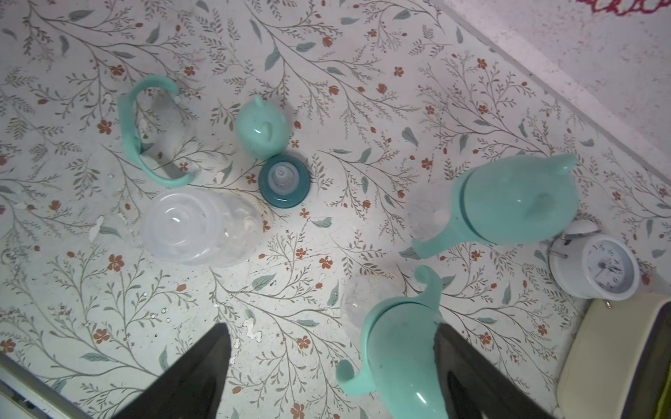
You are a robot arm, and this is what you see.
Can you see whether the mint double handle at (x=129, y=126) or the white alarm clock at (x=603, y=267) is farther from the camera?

white alarm clock

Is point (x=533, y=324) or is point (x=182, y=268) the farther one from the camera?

point (x=533, y=324)

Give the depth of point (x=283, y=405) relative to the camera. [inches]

11.3

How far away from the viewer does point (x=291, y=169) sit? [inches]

11.6

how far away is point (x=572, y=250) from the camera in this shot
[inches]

12.9

